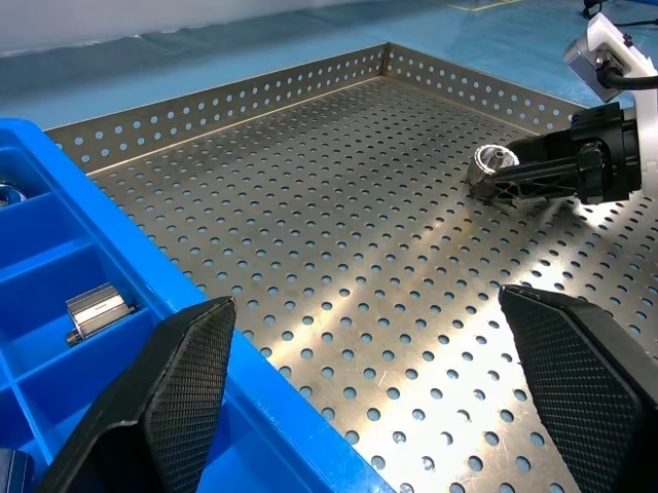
depth of the spot at (513, 404) - 19.3cm.
the spot at (409, 237) range from camera - 27.9cm.
the spot at (185, 226) camera distance - 27.0cm.
farther target (the spot at (599, 421), the spot at (345, 102)) - The spot at (345, 102).
estimated depth of the spot at (64, 193) - 18.5cm.
distance the spot at (64, 193) to the spot at (264, 386) - 14.2cm.
the spot at (264, 386) distance to camera - 11.9cm.
3D dist the spot at (345, 102) to the spot at (513, 404) - 34.6cm.
